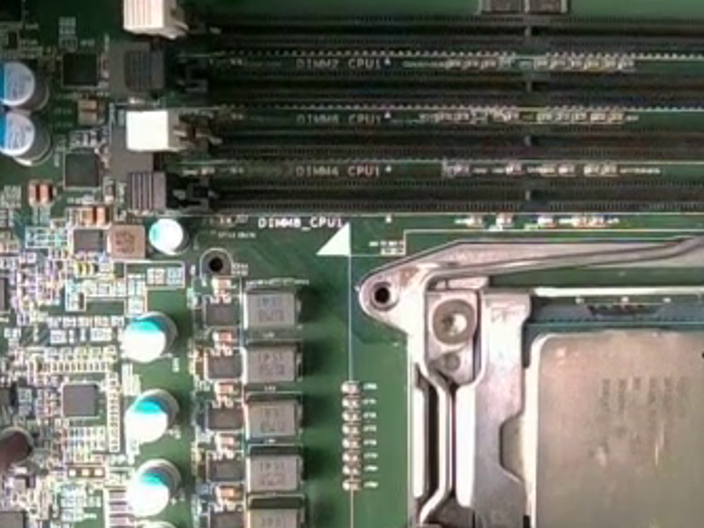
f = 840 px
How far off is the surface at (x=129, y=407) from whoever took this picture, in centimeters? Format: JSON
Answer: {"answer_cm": 16.5}
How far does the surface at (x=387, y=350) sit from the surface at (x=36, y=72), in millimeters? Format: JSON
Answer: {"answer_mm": 85}
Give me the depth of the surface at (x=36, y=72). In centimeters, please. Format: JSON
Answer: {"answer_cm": 15.8}
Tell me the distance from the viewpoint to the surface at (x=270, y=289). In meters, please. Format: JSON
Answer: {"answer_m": 0.160}
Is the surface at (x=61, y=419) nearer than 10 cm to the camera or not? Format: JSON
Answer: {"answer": false}
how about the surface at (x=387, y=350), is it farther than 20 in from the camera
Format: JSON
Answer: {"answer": false}
